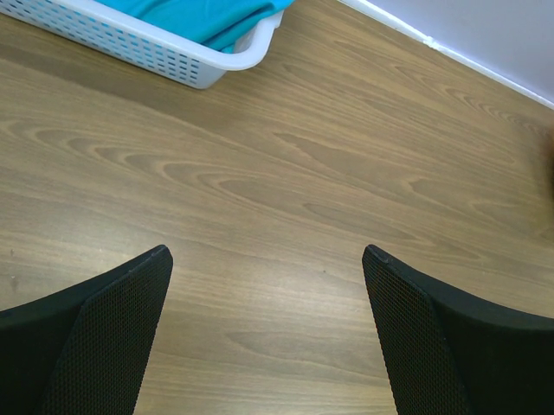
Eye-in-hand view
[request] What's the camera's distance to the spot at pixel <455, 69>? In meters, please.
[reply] 0.520 meters
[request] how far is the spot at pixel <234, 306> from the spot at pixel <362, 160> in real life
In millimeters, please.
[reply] 232 millimeters
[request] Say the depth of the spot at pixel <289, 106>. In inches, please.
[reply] 15.8 inches
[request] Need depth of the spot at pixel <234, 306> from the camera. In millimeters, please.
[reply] 328 millimeters
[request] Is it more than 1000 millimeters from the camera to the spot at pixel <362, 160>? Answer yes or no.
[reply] no
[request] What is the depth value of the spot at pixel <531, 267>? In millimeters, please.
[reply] 479 millimeters
